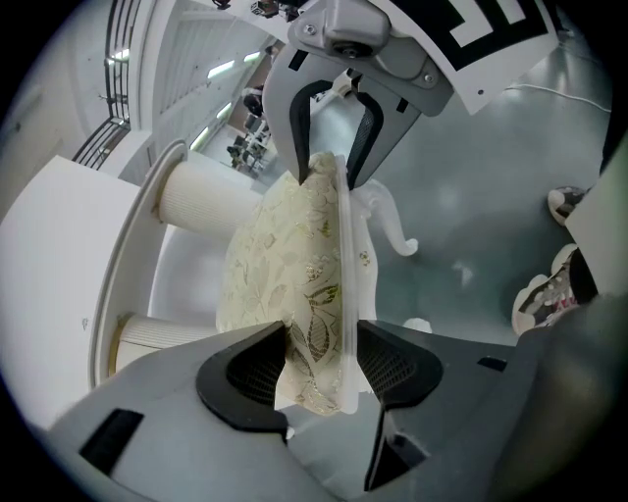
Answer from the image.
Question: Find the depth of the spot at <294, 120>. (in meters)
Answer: 0.084 m from the camera.

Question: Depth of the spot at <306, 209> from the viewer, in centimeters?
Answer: Looks like 10.8 cm.

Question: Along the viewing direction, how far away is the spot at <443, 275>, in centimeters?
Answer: About 22.5 cm from the camera.

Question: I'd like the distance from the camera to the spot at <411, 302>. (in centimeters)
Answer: Depth: 25.4 cm.

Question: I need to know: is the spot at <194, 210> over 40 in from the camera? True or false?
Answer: False

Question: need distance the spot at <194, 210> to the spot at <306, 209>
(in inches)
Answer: Around 24.5 in.

